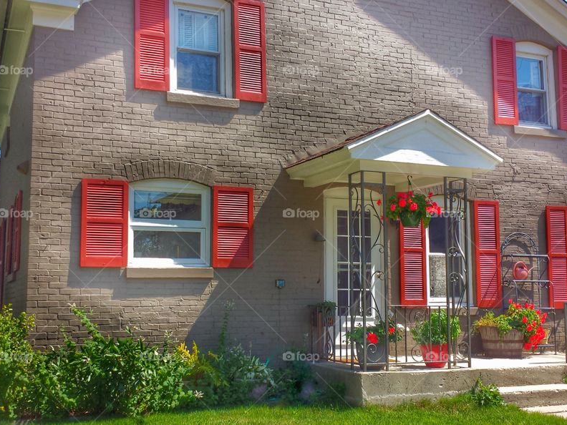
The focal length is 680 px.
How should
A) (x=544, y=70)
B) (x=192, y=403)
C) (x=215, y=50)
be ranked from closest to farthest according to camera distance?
(x=192, y=403), (x=215, y=50), (x=544, y=70)

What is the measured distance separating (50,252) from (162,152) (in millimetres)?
2006

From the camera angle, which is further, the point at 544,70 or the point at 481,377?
the point at 544,70

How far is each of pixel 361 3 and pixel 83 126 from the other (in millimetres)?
4909

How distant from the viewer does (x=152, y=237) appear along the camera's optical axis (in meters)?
9.36

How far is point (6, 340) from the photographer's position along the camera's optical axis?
25.6 ft

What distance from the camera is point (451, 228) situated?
957 cm

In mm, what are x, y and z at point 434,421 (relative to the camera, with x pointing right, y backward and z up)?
(1670, -7526, -2309)

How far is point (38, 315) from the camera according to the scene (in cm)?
852

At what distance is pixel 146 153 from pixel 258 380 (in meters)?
3.41

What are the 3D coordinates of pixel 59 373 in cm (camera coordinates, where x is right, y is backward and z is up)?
(-258, -788, -185)

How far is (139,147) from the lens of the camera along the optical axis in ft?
30.7

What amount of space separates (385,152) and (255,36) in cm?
295

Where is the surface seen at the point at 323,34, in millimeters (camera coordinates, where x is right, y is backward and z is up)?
(634, -10700, 2787)

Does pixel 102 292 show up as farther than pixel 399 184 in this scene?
No

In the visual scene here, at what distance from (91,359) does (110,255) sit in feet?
5.07

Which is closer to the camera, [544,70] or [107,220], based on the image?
[107,220]

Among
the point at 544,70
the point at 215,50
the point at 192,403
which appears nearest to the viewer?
the point at 192,403

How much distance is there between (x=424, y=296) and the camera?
425 inches

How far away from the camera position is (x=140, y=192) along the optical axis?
937 centimetres

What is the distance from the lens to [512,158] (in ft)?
38.6

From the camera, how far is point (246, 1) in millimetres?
10167

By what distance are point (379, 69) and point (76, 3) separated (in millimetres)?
4746
